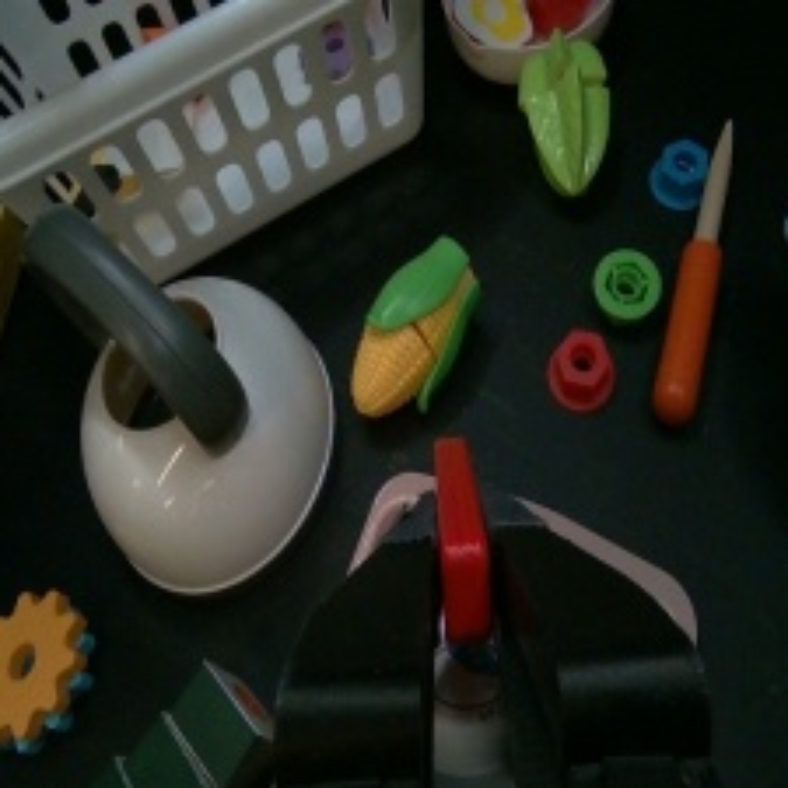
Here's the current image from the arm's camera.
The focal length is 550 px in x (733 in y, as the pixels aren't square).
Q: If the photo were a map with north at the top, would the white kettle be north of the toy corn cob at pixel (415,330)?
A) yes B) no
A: B
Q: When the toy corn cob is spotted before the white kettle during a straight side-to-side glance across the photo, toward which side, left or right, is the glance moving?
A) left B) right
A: A
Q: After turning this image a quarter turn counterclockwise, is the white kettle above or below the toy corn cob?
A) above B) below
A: B
